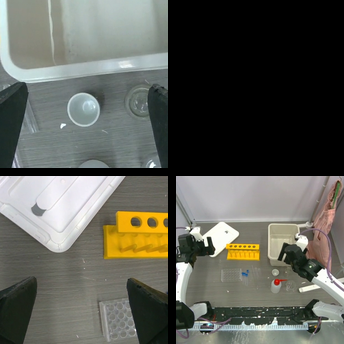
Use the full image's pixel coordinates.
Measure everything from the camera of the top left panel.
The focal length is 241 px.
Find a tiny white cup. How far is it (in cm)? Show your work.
Location: (84, 109)
Edge pixels: (83, 92), (83, 126)
Apparent span = 126 - 92 = 34 px
True span: about 4.6 cm
Depth = focal length * true span / apparent span = 241 * 4.6 / 34 = 32.6 cm
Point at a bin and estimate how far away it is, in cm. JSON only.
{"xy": [108, 67], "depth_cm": 21.3}
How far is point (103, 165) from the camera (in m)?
0.341
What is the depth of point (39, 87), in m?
0.382
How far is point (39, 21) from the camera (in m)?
0.321
